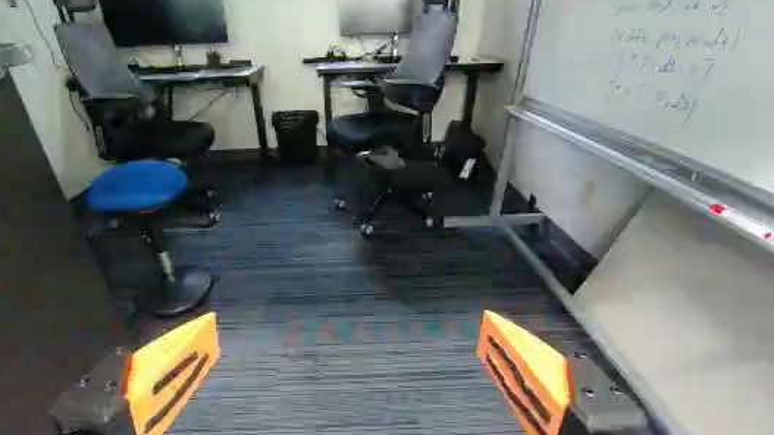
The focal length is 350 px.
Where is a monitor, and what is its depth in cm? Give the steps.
Position in the image: (175, 13)
Edges: (102, 17), (223, 12)
Size in pixels = √((223 - 102)² + (17 - 12)²) = 121 px
Actual size ≈ 79.1 cm
Depth = focal length · actual size / size in pixels = 350 · 79.1 / 121 = 228.8 cm
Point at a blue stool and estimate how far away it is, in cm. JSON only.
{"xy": [129, 191], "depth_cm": 116.5}
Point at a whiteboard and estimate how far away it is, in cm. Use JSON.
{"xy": [666, 43], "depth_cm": 84.1}
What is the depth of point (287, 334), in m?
1.34
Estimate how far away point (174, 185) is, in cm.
120.2
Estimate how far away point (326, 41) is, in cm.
260.6
